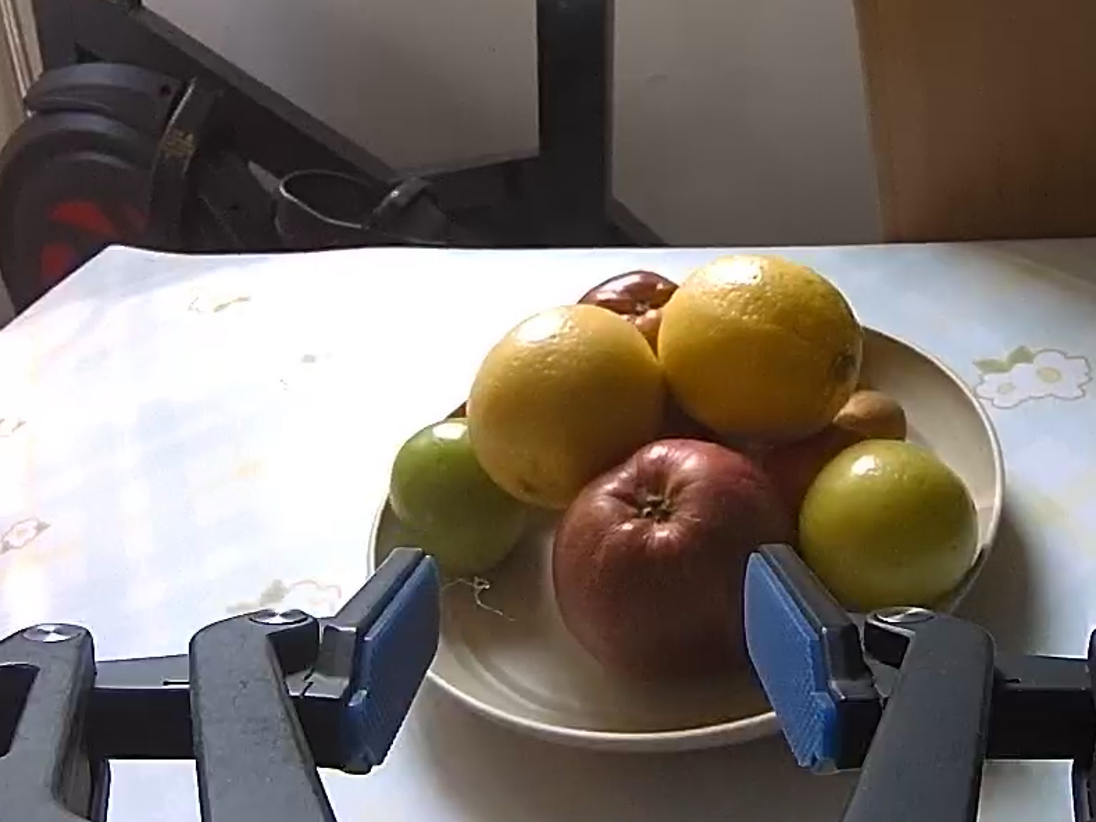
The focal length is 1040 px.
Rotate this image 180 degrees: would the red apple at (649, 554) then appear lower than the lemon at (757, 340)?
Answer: No
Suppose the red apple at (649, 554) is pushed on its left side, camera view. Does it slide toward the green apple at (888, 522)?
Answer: Yes
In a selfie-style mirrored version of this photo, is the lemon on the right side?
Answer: No
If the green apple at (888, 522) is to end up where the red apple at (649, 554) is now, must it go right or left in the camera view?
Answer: Left
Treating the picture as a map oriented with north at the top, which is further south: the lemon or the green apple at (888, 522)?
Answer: The green apple
